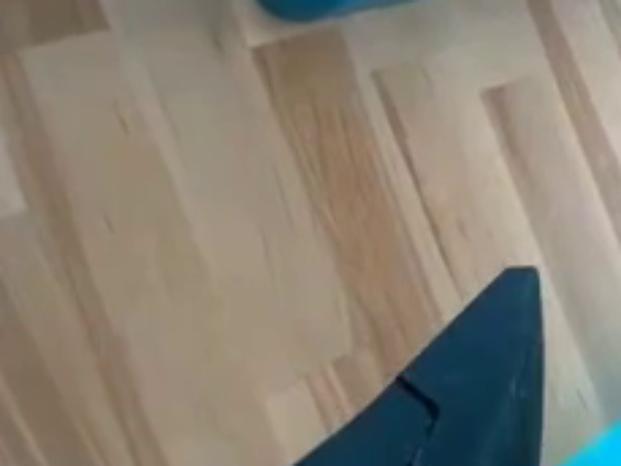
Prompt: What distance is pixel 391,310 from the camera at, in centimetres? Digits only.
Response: 34.7

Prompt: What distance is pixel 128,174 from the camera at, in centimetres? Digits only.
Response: 31.6

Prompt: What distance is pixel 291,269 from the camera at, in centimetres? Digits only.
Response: 33.4

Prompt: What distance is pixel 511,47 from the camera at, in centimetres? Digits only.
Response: 38.3

